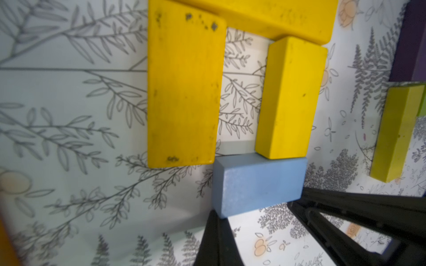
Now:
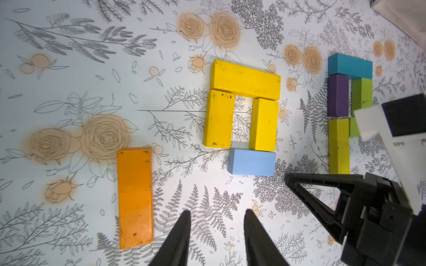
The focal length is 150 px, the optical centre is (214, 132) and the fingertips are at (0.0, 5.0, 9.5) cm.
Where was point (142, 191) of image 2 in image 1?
out of view
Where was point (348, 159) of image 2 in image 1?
[405, 152]
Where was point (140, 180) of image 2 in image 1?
out of view
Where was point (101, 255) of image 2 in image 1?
out of view
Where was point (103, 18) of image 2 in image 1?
out of view
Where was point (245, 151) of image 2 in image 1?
[247, 166]
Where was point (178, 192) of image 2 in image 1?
[99, 258]
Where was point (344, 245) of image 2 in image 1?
out of view
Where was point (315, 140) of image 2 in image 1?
[363, 123]
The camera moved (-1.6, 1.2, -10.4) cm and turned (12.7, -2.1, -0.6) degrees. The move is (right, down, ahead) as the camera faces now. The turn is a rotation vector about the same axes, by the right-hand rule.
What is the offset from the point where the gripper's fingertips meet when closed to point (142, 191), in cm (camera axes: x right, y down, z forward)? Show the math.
Same point in image 1: out of view, so can't triangulate
Depth ≈ 14.3 cm
Right of the camera ≈ -6.9 cm
Down from the camera ≈ 5.3 cm
From the fingertips = (right, down, depth) - fingertips = (-6.9, 5.3, 14.3) - (0.0, 5.0, 9.5) = (-6.9, 0.3, 4.8) cm
Between the fingers? no
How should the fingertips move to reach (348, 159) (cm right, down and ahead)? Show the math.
Same point in image 1: (405, 152)
Lens distortion: small
With the camera's turn undone = (405, 152) rotated by (-12.7, 2.1, 0.6) degrees = (432, 192)
Shift in x = 432 - 348 = 84 px
Pixels from centre = 432 - 214 = 218 px
Depth = (focal length · move right - pixels from centre · move ahead) / shift = (150 · (-1.6) - 218 · (-10.4)) / 84 = (-240 - (-2267.2)) / 84 = 2027.2 / 84 = 24.1 cm
Right of the camera ≈ 21.5 cm
Down from the camera ≈ 4.1 cm
From the fingertips = (right, down, depth) - fingertips = (21.5, 4.1, 24.1) - (0.0, 5.0, 9.5) = (21.5, -0.9, 14.6) cm
Between the fingers? no
